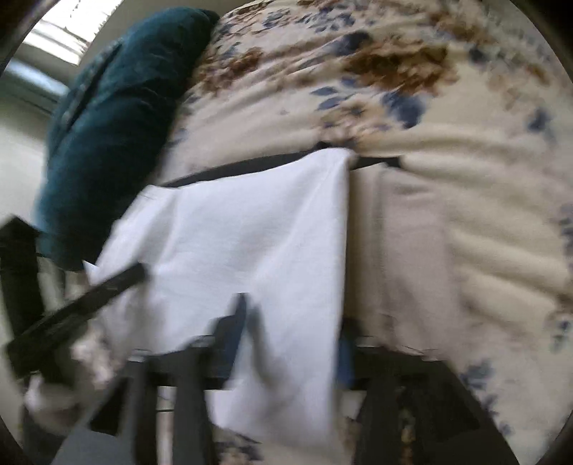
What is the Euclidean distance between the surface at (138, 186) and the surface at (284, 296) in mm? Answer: ~359 mm
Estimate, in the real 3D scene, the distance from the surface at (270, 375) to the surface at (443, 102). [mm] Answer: ~282 mm
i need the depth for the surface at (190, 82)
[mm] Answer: ~339 mm
